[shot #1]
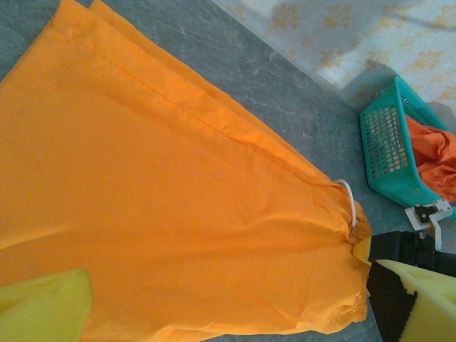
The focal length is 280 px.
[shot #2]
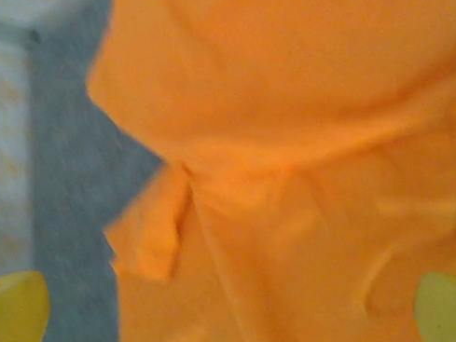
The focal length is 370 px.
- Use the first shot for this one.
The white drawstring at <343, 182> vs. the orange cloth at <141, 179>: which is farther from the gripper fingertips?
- the white drawstring
